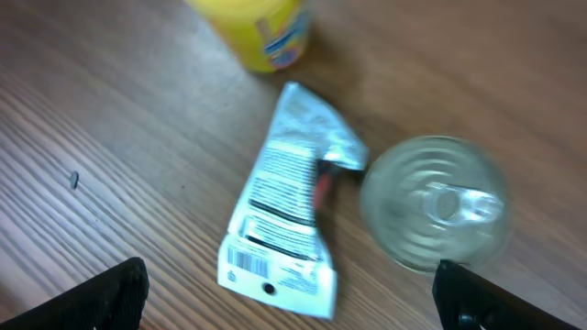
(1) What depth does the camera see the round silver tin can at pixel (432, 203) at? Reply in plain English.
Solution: Measured from the camera, the round silver tin can at pixel (432, 203) is 6.3 inches away.
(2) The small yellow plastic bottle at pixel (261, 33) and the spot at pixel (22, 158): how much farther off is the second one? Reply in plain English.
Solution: The depth offset of the spot at pixel (22, 158) relative to the small yellow plastic bottle at pixel (261, 33) is 3.2 inches.
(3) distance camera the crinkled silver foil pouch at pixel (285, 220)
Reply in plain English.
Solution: In camera coordinates, the crinkled silver foil pouch at pixel (285, 220) has a depth of 6.8 inches.
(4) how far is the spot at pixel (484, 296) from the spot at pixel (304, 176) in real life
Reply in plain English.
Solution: As the crow flies, the spot at pixel (304, 176) to the spot at pixel (484, 296) is 4.3 inches.
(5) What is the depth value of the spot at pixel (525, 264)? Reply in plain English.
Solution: The range from the camera to the spot at pixel (525, 264) is 7.2 inches.
